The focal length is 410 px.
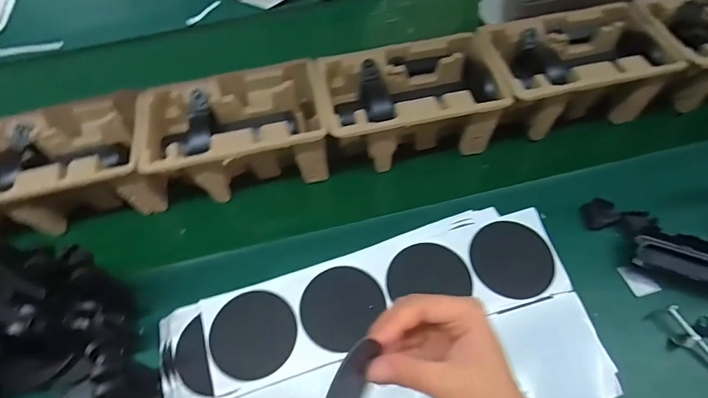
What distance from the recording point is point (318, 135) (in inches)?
19.41

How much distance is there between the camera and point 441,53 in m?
0.57

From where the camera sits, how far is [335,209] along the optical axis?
645 mm

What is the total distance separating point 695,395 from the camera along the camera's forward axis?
43.7 centimetres

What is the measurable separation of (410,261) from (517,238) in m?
0.13

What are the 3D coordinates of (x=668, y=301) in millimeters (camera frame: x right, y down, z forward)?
(339, 110, 446)

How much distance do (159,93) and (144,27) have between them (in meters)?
0.45

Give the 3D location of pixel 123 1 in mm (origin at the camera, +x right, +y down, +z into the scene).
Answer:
(-505, -434, 906)

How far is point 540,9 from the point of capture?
609 millimetres

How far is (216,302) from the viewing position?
469mm

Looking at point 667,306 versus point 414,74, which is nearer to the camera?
point 667,306

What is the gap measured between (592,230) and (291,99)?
1.385 feet

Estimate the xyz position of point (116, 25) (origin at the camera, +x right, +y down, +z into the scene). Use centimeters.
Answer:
(-50.4, -36.7, 87.7)

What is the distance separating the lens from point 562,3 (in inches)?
23.36

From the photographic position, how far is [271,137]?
49.4 centimetres

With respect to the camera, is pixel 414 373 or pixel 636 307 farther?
pixel 636 307

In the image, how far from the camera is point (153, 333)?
1.549 feet

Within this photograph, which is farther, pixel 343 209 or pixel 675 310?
pixel 343 209

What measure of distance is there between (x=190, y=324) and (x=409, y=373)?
0.30 meters

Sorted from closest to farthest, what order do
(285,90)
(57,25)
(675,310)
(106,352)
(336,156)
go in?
(106,352)
(675,310)
(285,90)
(336,156)
(57,25)

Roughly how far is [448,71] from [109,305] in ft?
1.65

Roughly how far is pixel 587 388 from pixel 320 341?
0.27m

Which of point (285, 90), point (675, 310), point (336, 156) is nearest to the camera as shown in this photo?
point (675, 310)
